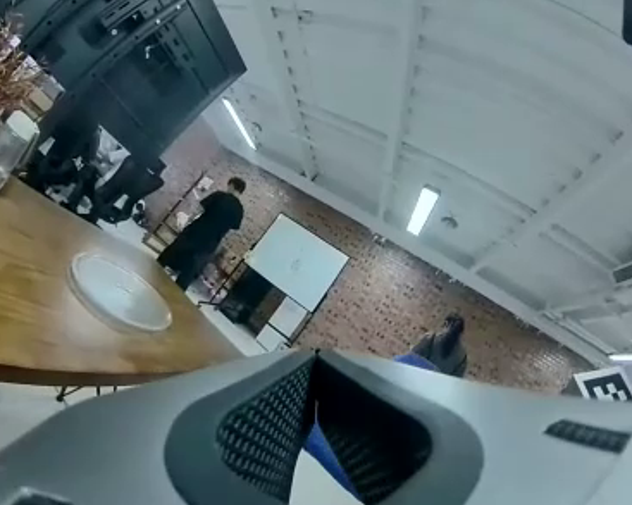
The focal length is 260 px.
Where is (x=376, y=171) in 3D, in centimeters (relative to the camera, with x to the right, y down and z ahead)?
(84.3, -111.9, 345.8)

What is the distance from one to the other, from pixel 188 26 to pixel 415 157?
99.93 inches

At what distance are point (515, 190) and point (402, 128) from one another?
4.369 ft

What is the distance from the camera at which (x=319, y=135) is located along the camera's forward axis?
11.422 feet

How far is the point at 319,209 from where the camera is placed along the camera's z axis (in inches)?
170.96

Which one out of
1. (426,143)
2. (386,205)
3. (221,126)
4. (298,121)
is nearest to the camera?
(426,143)

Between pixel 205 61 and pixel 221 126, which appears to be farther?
pixel 221 126

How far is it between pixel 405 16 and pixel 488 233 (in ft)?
9.228

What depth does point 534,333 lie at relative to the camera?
3.505 m

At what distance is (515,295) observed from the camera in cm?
367.9

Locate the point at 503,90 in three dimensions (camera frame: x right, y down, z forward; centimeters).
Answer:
(139.5, -116.0, 146.0)

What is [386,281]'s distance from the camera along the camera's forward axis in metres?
3.932

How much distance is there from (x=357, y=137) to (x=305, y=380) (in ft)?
10.885

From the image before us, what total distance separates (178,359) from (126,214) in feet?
8.388

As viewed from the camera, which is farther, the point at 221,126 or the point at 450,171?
the point at 221,126

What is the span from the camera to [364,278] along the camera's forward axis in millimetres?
3963

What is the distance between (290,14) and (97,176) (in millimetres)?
2484

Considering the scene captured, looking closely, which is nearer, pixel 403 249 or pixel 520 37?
pixel 520 37

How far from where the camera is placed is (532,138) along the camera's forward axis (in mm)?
1630

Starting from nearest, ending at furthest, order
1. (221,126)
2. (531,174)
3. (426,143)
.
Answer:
(531,174), (426,143), (221,126)

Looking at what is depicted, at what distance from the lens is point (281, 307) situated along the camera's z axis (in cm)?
364.1

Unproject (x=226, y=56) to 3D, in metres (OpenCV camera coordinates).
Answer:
(-0.410, -0.890, 0.960)

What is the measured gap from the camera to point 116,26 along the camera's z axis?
0.517 m
